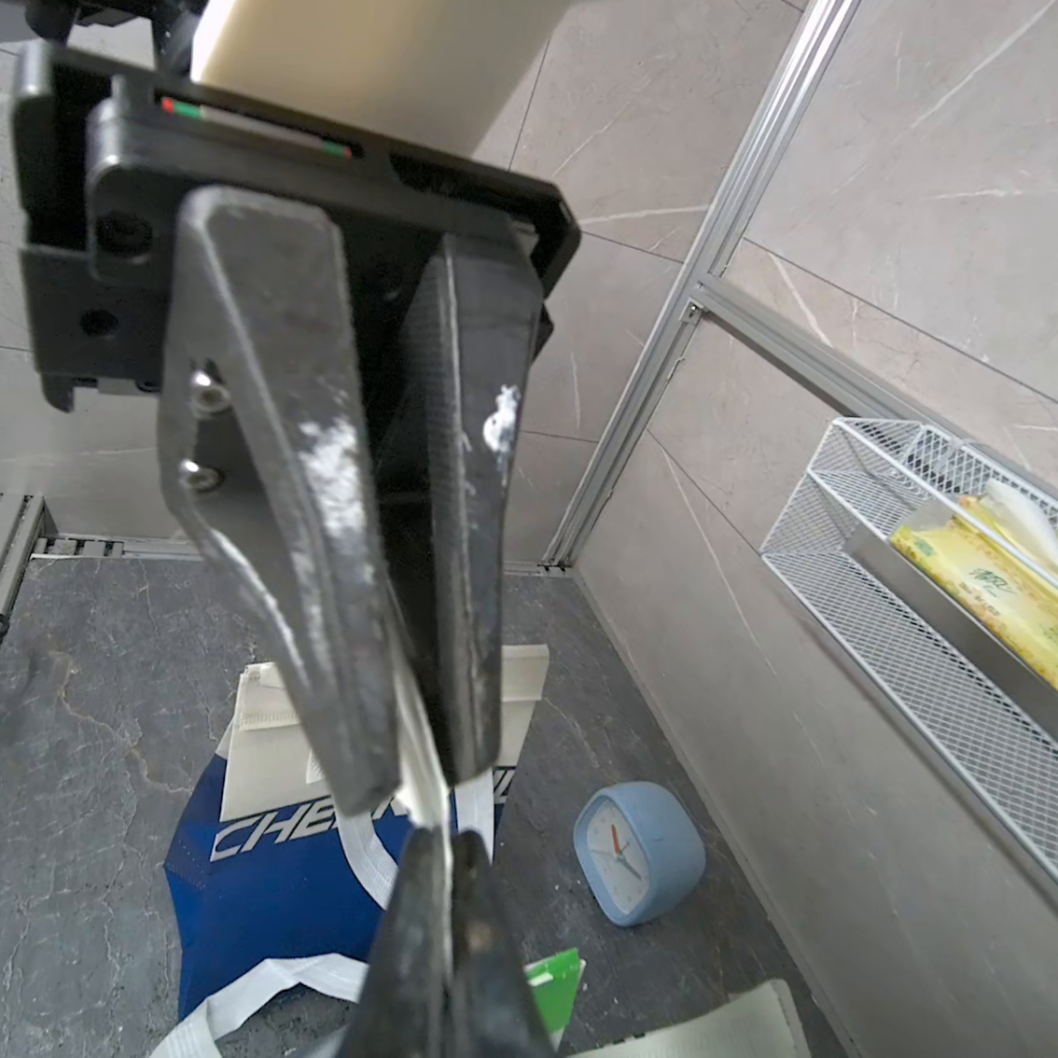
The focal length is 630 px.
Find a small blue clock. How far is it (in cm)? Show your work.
Position in the image: (640, 850)
Edge pixels: (586, 874), (692, 821)
Size in pixels = √((692 − 586)² + (874 − 821)²) = 119 px
Physical size ≈ 10.7 cm
Depth = focal length × physical size / size in pixels = 630 × 10.7 / 119 = 56.6 cm
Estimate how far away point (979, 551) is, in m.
0.394
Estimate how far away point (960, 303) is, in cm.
52.9
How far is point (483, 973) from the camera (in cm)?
6.5
